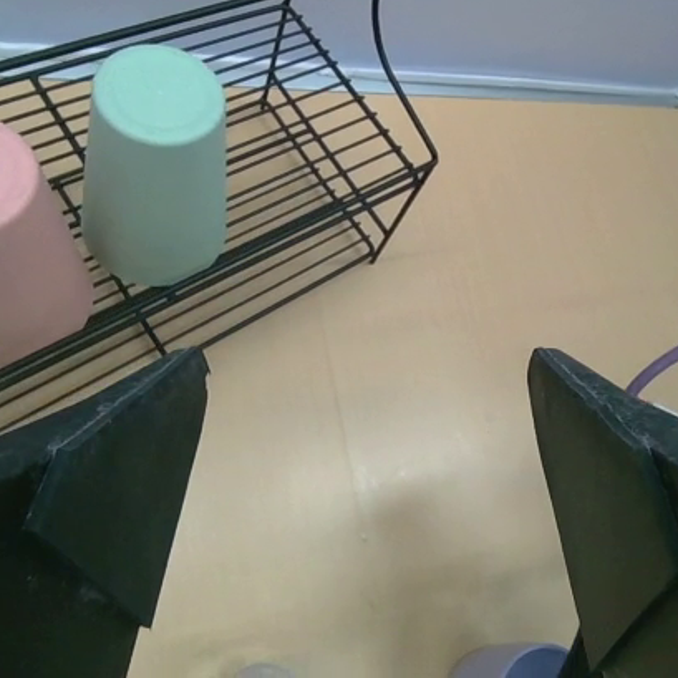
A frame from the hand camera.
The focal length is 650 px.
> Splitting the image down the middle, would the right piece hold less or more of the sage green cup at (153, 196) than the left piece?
less
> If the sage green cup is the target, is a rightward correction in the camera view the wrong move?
yes
